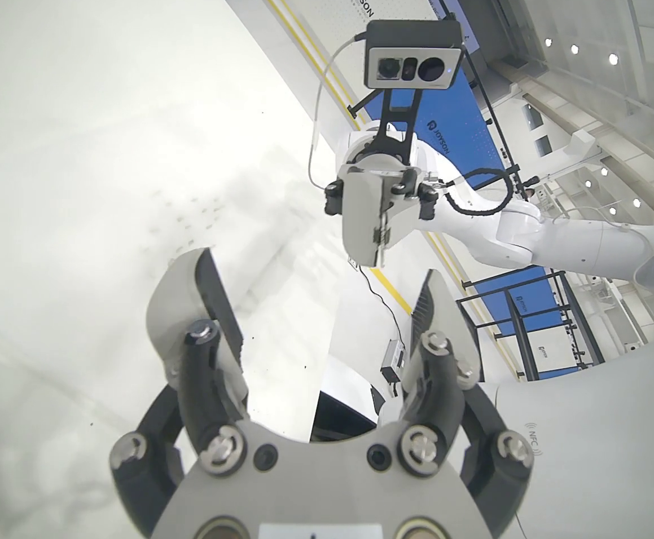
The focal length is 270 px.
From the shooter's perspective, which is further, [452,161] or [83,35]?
[452,161]

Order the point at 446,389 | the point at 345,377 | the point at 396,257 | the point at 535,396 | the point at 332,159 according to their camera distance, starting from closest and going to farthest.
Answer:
the point at 446,389, the point at 535,396, the point at 332,159, the point at 345,377, the point at 396,257

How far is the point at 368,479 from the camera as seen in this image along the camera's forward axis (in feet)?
0.18

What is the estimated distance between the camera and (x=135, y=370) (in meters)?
0.20

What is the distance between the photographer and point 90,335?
183 mm

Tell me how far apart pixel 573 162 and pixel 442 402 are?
7106 millimetres

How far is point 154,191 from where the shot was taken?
0.25 metres

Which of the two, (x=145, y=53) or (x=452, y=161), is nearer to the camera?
(x=145, y=53)

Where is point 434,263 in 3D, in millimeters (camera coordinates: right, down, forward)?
(1412, -86, 3534)

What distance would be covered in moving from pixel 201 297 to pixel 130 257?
18.2 cm

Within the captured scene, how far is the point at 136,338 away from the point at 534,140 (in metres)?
7.66

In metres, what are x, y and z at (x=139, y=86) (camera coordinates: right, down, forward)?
(-0.198, -0.193, 0.271)

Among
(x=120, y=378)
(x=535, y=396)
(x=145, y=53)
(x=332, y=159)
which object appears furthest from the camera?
(x=332, y=159)

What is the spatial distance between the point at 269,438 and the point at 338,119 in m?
2.96

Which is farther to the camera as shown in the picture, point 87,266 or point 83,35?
point 83,35

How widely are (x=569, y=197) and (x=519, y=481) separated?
287.82 inches

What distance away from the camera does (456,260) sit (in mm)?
3953

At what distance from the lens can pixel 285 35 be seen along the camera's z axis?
2303 mm

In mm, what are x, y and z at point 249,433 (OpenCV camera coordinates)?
(-18, 39, 63)

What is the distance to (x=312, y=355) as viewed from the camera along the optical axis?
1.206ft

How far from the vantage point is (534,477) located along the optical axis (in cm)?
29.1

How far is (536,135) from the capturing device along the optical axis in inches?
218.89

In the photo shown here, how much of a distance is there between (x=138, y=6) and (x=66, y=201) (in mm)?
291
